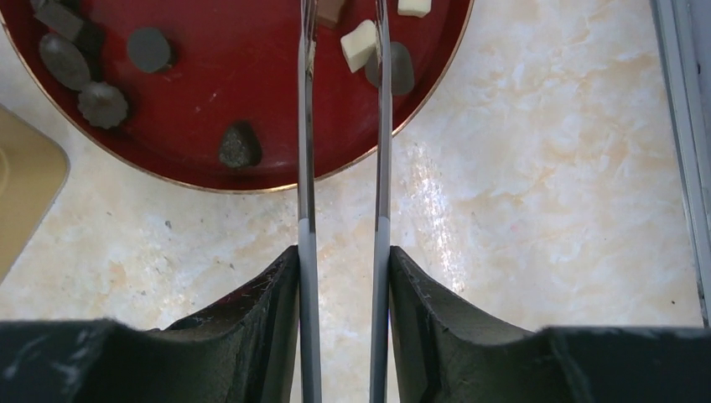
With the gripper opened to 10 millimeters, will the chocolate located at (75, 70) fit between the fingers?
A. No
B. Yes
A.
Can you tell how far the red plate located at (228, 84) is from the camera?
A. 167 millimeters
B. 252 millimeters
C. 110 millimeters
B.
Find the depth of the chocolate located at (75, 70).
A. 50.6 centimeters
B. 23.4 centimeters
B.
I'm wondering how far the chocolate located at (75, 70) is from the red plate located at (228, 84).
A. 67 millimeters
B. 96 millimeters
B.
